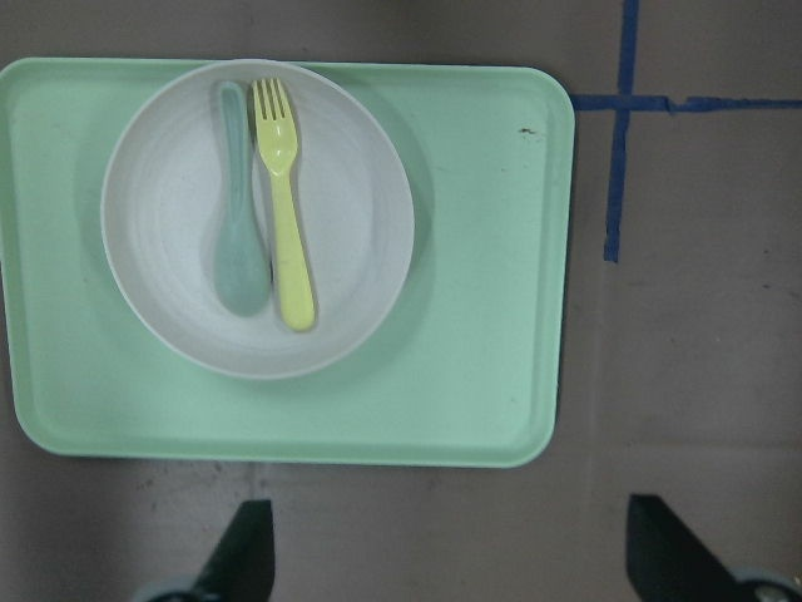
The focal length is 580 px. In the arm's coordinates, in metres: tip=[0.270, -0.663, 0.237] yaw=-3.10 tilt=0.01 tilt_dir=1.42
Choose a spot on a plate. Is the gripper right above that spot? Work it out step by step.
Plate: pixel (163, 203)
Where the gripper would land: (424, 347)
Gap right in the image ≈ -0.169 m
Gap up in the image ≈ 0.102 m
Image right, in the arm's axes = (cos(yaw), sin(yaw)) = (cos(-3.10), sin(-3.10)) = (-0.999, -0.042)
Image up, in the arm's axes = (-sin(yaw), cos(yaw)) = (0.042, -0.999)
Move = gap right · image right + gap up · image up = -0.169 · (-0.999, -0.042) + 0.102 · (0.042, -0.999) = (0.173, -0.095) m
New position = tip + move = (0.270, -0.663) + (0.173, -0.095) = (0.443, -0.758) m
Distance to move = √(0.173² + (-0.095)²) = 0.197 m
Lined up (within 0.02 m)? 0.197 ≥ 0.02, so no
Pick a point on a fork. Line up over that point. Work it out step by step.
Fork: pixel (277, 138)
Where the gripper would land: (424, 347)
Gap right in the image ≈ -0.090 m
Gap up in the image ≈ 0.140 m
Image right, in the arm's axes = (cos(yaw), sin(yaw)) = (cos(-3.10), sin(-3.10)) = (-0.999, -0.042)
Image up, in the arm's axes = (-sin(yaw), cos(yaw)) = (0.042, -0.999)
Move = gap right · image right + gap up · image up = -0.090 · (-0.999, -0.042) + 0.140 · (0.042, -0.999) = (0.096, -0.136) m
New position = tip + move = (0.270, -0.663) + (0.096, -0.136) = (0.366, -0.799) m
Distance to move = √(0.096² + (-0.136)²) = 0.166 m
Lined up already (within 0.02 m)? 0.166 ≥ 0.02, so no
